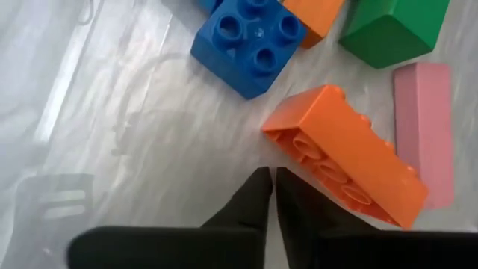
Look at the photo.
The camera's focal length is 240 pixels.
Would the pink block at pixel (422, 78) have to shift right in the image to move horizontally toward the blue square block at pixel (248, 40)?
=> no
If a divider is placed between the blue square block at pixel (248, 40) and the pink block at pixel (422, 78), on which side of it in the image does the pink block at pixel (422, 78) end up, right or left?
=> right
